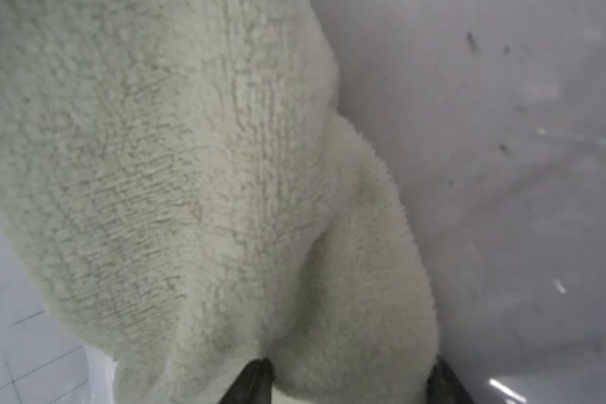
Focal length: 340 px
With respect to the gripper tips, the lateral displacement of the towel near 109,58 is 4.7 cm to the left.
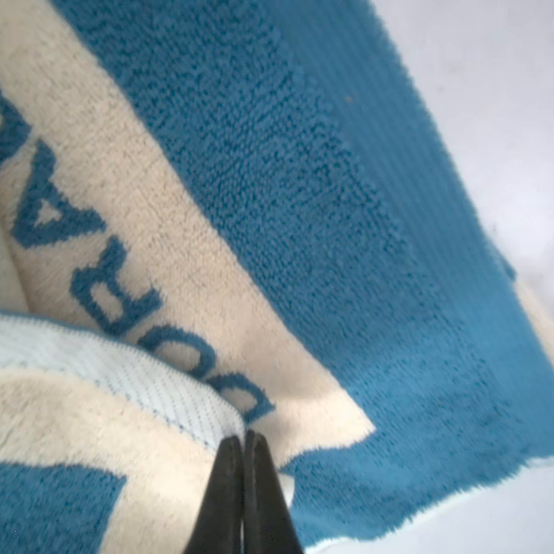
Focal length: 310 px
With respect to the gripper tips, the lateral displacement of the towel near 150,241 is 2.8 cm to the left.
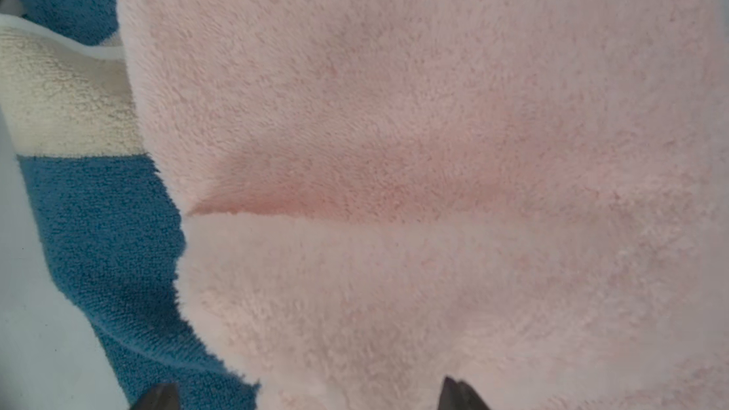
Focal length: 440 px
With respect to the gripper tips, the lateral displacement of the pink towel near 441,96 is 4.2 cm to the right.
